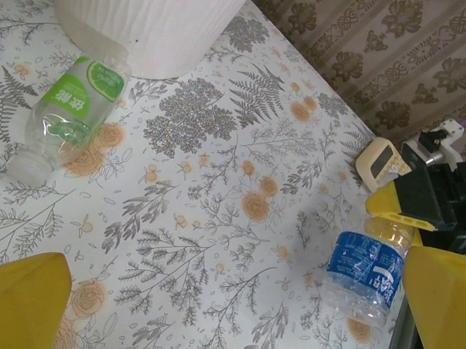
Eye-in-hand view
> Should an alarm that triggers when the blue label at (362,257) is right of the gripper in the camera view stay silent?
[A] no
[B] yes
A
> Is the claim 'the tall round cream-white plastic bin at (152,4) is not on the right side of the photo' correct?
[A] yes
[B] no
A
> If a vertical crop line were drawn between the green label at (104,81) and the blue label at (362,257), which side, left or right, should you keep to retain the green label at (104,81)?
[A] right
[B] left
B
